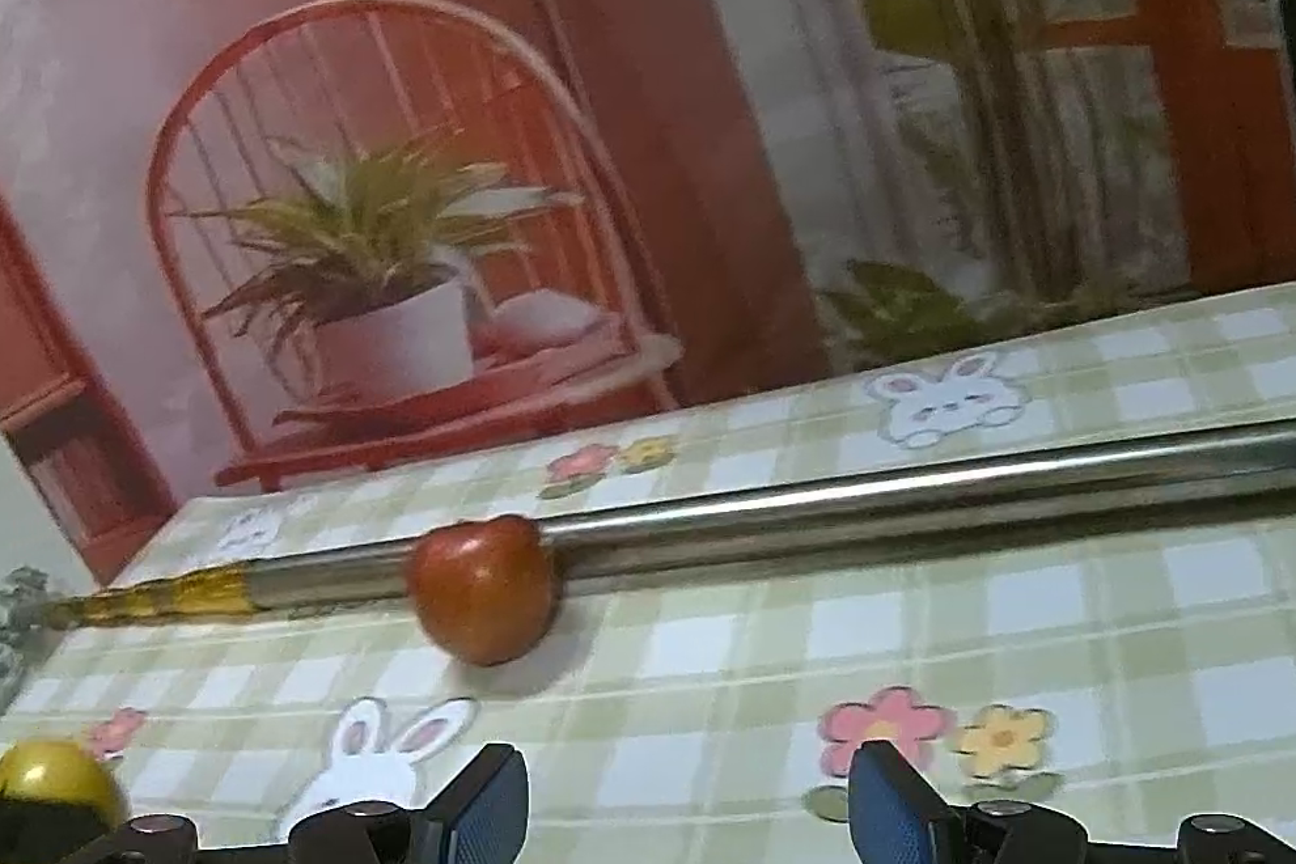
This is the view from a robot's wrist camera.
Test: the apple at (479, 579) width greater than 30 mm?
yes

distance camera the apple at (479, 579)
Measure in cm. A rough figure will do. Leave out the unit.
37

